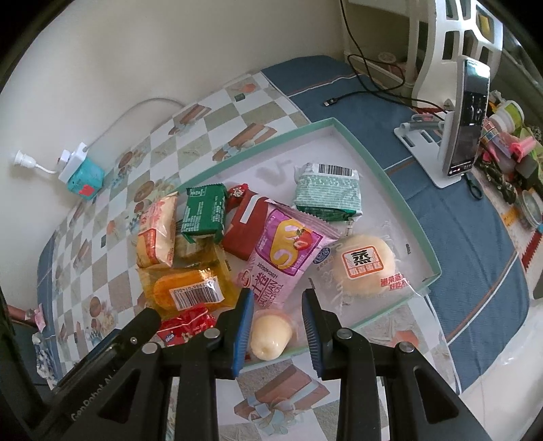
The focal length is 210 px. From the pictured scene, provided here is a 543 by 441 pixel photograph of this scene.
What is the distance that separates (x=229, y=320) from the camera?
9.1cm

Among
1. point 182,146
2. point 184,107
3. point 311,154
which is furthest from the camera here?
point 184,107

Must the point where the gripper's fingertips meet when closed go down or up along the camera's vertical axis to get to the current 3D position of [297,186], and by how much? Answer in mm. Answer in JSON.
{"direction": "up", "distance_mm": 87}

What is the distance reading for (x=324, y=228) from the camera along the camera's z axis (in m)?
0.160

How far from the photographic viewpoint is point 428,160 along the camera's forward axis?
0.215 m

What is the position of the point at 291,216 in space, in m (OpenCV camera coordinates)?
(0.013, -0.018, 0.167)

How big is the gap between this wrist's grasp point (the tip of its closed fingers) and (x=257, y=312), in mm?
69

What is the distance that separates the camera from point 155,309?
0.588ft

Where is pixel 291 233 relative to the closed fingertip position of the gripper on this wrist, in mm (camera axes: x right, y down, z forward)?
(12, -41, 32)

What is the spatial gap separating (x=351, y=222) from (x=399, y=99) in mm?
286

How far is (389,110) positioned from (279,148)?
0.675 ft

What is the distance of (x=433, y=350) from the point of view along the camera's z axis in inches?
5.73

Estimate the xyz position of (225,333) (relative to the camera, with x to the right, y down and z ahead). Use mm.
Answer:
(-21, 41, 82)

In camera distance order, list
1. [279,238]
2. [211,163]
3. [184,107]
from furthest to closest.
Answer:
[184,107]
[211,163]
[279,238]

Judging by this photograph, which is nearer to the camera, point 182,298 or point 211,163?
point 182,298

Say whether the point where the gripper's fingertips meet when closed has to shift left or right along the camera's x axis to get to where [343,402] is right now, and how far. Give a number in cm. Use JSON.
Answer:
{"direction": "right", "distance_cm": 1.9}

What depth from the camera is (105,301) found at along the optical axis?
264 millimetres

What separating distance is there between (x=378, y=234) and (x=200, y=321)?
194mm

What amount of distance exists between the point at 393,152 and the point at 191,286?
0.295m

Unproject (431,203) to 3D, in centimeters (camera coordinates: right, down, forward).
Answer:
(19.2, -4.4, 20.1)

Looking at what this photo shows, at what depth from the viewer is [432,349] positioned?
0.146 metres

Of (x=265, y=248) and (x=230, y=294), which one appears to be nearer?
(x=265, y=248)

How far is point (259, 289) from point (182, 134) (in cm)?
34.6

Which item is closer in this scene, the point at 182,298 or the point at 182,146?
the point at 182,298

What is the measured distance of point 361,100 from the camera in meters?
0.278

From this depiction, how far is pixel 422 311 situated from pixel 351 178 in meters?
0.156

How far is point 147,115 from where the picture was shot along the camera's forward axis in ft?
1.191
